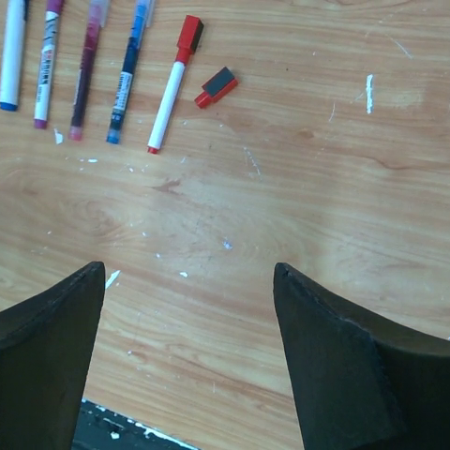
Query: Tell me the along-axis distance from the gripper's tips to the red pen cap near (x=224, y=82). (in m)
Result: approximately 0.168 m
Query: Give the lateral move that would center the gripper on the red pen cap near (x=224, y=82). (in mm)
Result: right 30 mm
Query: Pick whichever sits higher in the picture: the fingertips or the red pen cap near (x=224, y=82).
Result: the red pen cap near (x=224, y=82)
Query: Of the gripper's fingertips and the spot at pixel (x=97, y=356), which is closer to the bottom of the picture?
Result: the spot at pixel (x=97, y=356)
